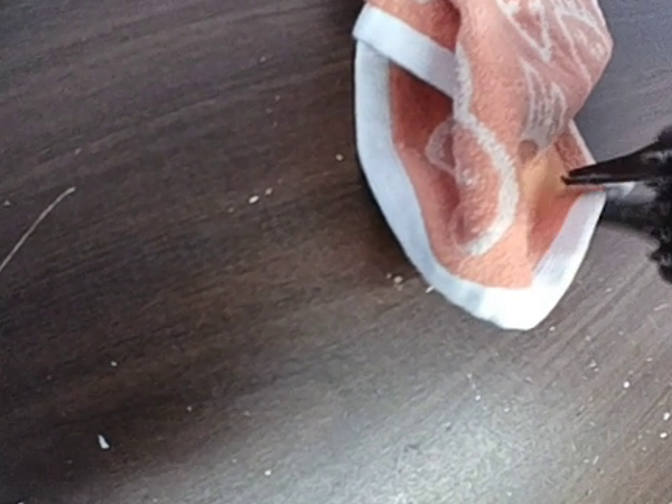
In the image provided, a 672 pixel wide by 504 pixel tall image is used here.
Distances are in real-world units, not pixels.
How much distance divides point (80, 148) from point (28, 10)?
58mm

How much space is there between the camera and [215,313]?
15.5 centimetres

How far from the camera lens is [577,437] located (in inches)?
7.85

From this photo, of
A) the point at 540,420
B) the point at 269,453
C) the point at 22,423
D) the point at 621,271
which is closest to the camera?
the point at 22,423

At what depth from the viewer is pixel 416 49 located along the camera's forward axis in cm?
17.3

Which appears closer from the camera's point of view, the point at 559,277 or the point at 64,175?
the point at 64,175

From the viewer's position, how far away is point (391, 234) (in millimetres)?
181

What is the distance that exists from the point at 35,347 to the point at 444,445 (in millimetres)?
140

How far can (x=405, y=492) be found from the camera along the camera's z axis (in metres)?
0.168

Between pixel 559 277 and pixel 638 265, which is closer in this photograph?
pixel 559 277

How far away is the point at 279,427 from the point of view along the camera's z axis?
0.514 ft

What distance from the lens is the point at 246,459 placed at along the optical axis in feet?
0.496

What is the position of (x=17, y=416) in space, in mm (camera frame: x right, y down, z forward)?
(-93, 47, 129)

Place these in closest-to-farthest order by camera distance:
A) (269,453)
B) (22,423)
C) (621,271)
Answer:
(22,423) → (269,453) → (621,271)

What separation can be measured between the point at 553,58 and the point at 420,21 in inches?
2.06

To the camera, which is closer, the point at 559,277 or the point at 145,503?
the point at 145,503

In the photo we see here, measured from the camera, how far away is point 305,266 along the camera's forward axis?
0.551 feet

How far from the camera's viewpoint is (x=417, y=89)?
18.2 cm

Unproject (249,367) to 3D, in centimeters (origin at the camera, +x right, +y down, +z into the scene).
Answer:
(-2.6, 3.5, 15.6)

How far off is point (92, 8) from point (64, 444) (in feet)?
0.470

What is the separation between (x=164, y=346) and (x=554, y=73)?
0.538ft

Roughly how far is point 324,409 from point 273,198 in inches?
2.76

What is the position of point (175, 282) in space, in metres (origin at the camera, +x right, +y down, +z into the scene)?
(-0.048, 0.009, 0.152)
